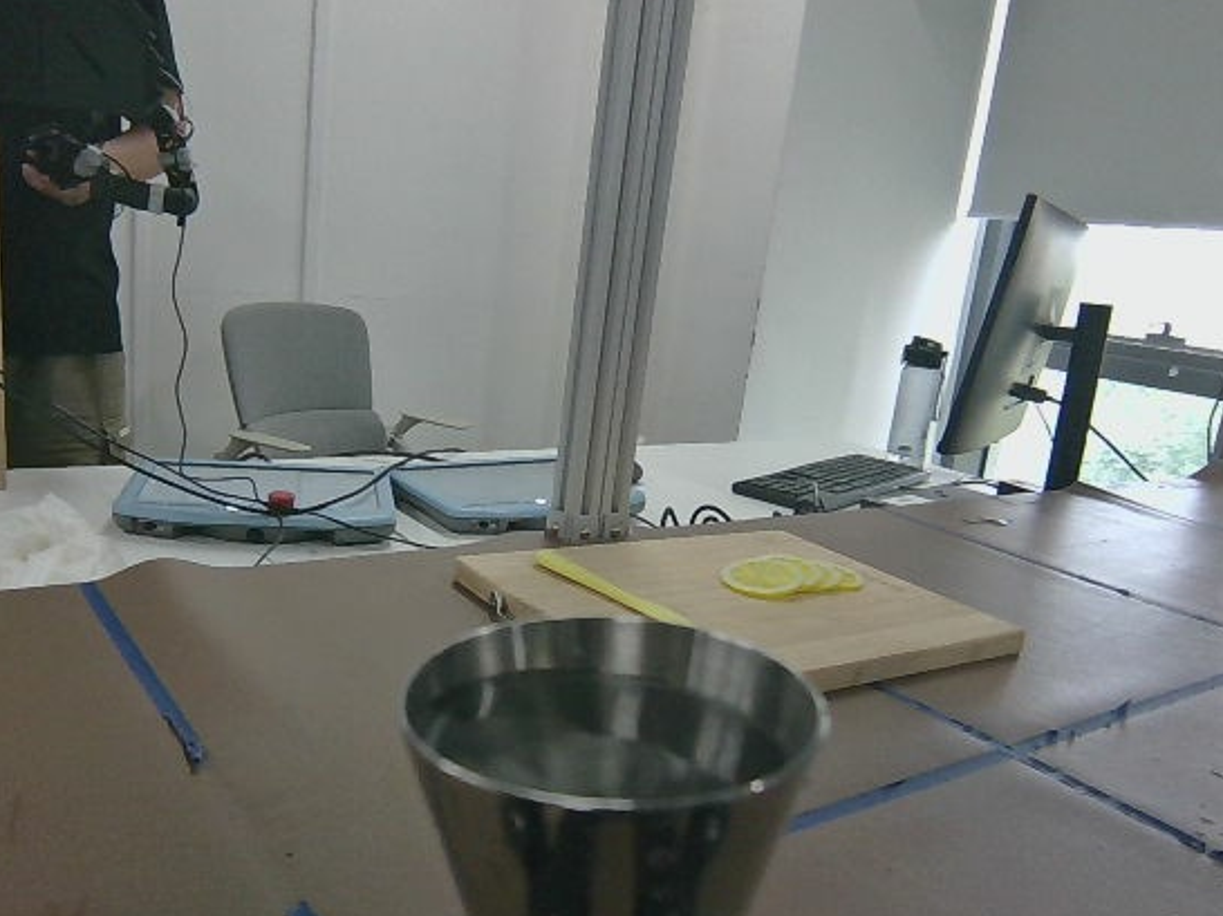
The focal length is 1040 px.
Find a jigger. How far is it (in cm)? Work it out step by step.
Location: (596, 876)
Edge pixels: (437, 825), (782, 825)
Size in pixels = 782 − 437 = 345 px
Actual size ≈ 6.4 cm
Depth = focal length × actual size ÷ size in pixels = 1040 × 6.4 ÷ 345 = 19.3 cm
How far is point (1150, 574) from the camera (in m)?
0.979
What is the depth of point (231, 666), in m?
0.581
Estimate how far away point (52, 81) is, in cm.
111.5
